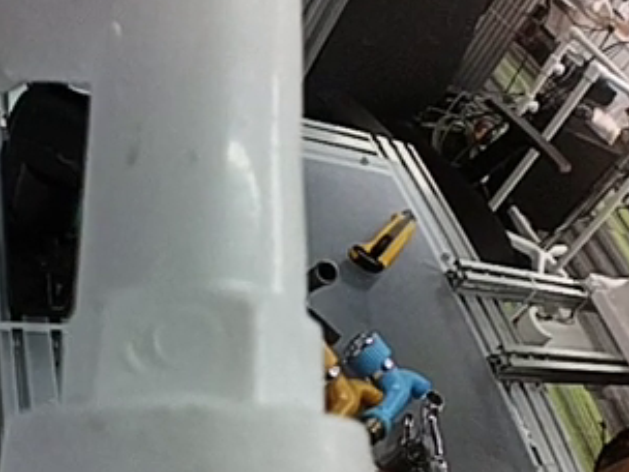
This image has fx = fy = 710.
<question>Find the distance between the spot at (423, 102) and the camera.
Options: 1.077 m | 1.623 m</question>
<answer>1.623 m</answer>
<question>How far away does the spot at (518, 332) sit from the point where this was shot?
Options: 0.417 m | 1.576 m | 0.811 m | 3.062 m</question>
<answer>0.811 m</answer>
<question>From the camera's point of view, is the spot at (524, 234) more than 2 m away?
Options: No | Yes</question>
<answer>Yes</answer>
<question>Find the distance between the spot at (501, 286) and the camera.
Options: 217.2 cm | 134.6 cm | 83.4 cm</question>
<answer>83.4 cm</answer>
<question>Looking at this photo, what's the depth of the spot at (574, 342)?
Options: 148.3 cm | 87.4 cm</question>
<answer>87.4 cm</answer>
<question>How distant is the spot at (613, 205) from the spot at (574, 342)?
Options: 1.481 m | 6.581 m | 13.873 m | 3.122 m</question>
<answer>1.481 m</answer>
